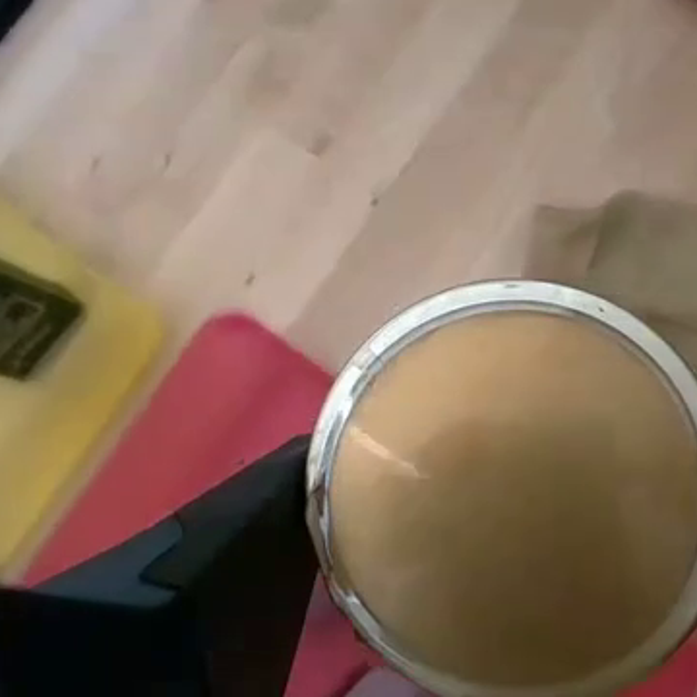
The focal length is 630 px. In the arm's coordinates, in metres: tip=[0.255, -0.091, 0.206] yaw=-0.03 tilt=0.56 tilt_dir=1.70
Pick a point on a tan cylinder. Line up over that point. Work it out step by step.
Tan cylinder: pixel (517, 483)
Spot straight below the gripper: (492, 464)
Offset right in the image ≈ 0.004 m
Offset up in the image ≈ -0.004 m
Image right, in the arm's axes = (cos(yaw), sin(yaw)) = (cos(-0.03), sin(-0.03)) = (1.000, -0.030)
Image up, in the arm's axes = (-sin(yaw), cos(yaw)) = (0.030, 1.000)
Move = offset right · image right + offset up · image up = 0.004 · (1.000, -0.030) + (-0.004) · (0.030, 1.000) = (0.004, -0.004) m
Goal = tip + move = (0.255, -0.091) + (0.004, -0.004) = (0.259, -0.095) m
Distance to move = √(0.004² + (-0.004)²) = 0.006 m
Already lined up (within 0.02 m)? 0.006 < 0.02, so yes
